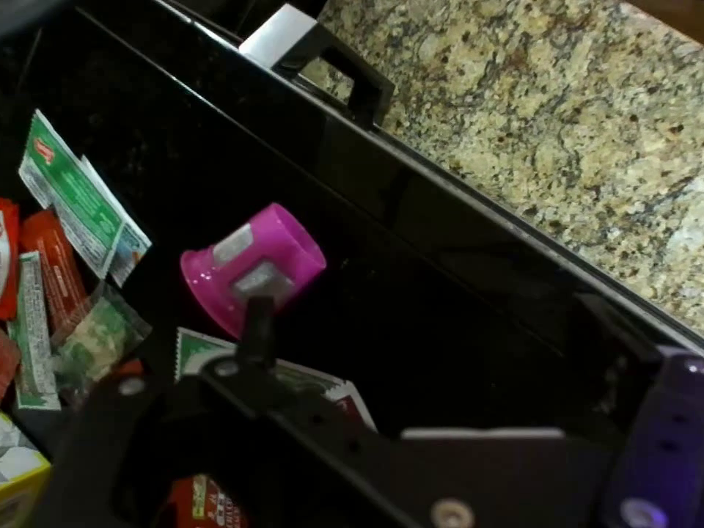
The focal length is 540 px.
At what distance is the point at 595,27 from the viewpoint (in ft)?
1.520

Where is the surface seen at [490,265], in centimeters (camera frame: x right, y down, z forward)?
(5.5, 0.0, 21.8)

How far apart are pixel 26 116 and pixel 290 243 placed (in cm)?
20.8

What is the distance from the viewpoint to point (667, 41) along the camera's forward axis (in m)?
0.446

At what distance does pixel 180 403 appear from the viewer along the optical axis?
110 millimetres

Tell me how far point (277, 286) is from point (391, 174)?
6.8 centimetres

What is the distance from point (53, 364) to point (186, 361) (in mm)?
92

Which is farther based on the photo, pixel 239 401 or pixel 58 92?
pixel 58 92

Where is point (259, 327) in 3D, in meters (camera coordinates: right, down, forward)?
(-0.023, 0.016, 0.135)

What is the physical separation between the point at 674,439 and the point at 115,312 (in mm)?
268

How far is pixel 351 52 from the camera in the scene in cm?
34.0

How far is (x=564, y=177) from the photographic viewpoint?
47.8cm

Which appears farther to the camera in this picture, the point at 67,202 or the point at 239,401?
the point at 67,202

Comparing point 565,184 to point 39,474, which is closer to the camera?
point 39,474

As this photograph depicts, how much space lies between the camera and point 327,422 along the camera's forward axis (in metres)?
0.091

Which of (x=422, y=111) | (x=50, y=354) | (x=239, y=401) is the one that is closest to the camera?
(x=239, y=401)

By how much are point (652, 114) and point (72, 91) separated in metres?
0.431

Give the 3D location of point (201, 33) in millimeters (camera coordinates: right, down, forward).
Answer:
(-74, -114, 262)

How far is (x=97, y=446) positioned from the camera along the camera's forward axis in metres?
0.089

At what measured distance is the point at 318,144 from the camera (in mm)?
242

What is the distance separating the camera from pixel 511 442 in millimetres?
97

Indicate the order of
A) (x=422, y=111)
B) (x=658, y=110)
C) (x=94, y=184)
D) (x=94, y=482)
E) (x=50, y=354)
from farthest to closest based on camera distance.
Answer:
(x=422, y=111)
(x=658, y=110)
(x=50, y=354)
(x=94, y=184)
(x=94, y=482)

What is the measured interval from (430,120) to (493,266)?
32.8 cm
